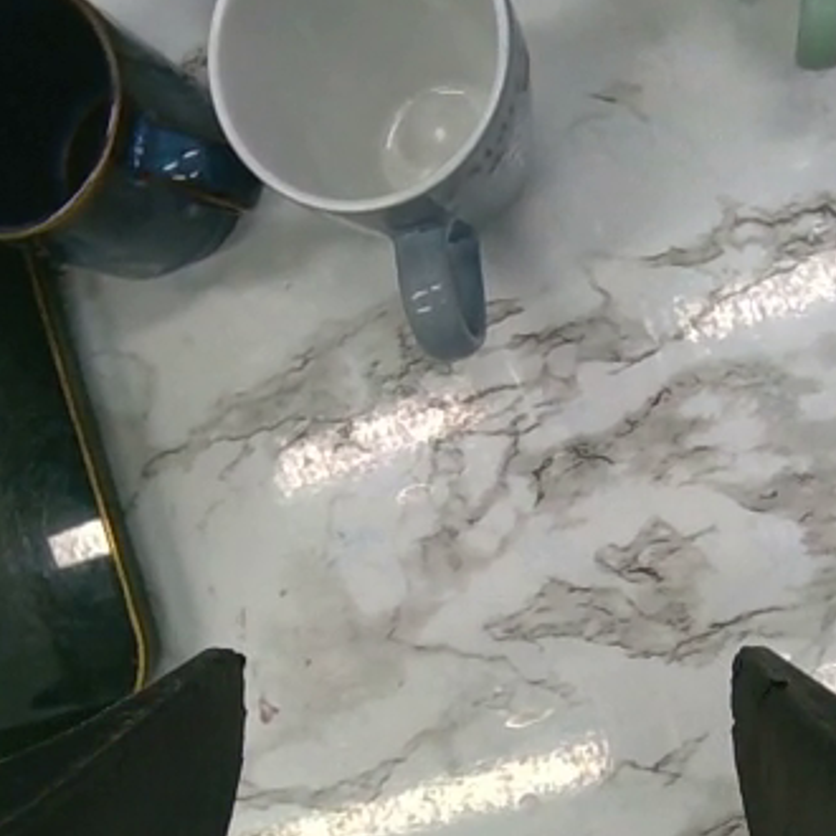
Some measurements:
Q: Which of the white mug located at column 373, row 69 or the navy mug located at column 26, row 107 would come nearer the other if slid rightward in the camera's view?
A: The navy mug.
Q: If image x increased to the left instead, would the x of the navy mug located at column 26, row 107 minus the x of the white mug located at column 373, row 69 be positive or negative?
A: Positive.
